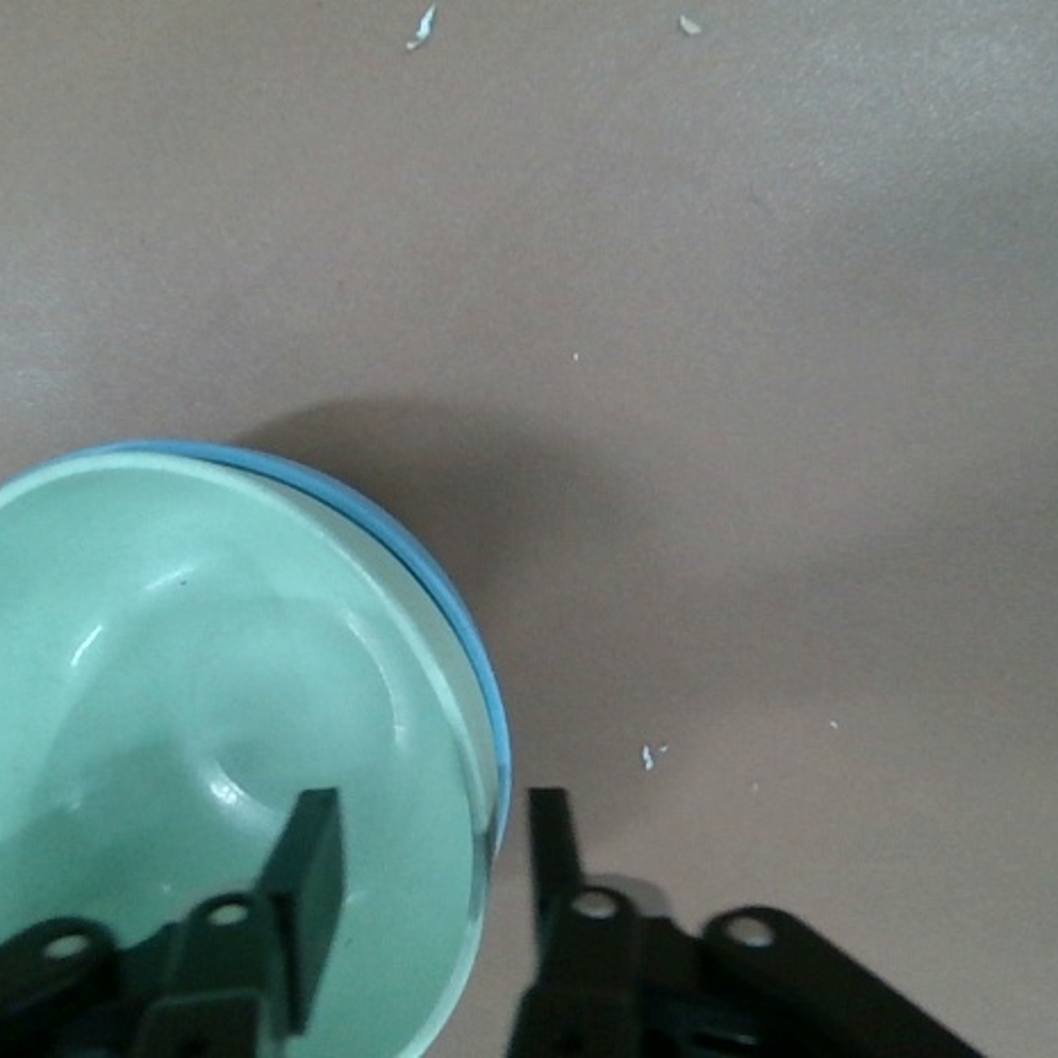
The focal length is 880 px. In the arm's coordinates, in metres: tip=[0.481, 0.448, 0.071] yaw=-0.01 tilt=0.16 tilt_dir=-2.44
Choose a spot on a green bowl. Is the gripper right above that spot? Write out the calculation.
Green bowl: at (153, 647)
Where the gripper would land: (457, 753)
Gap right in the picture ≈ -0.071 m
Gap up in the picture ≈ 0.021 m
Picture right, in the arm's axes = (cos(yaw), sin(yaw)) = (cos(-0.01), sin(-0.01)) = (1.000, -0.010)
Picture up, in the arm's axes = (-sin(yaw), cos(yaw)) = (0.010, 1.000)
Move = gap right · picture right + gap up · picture up = -0.071 · (1.000, -0.010) + 0.021 · (0.010, 1.000) = (-0.071, 0.022) m
New position = tip + move = (0.481, 0.448) + (-0.071, 0.022) = (0.410, 0.470) m
Distance to move = √((-0.071)² + 0.022²) = 0.074 m
Lined up (within 0.02 m)? 0.074 ≥ 0.02, so no
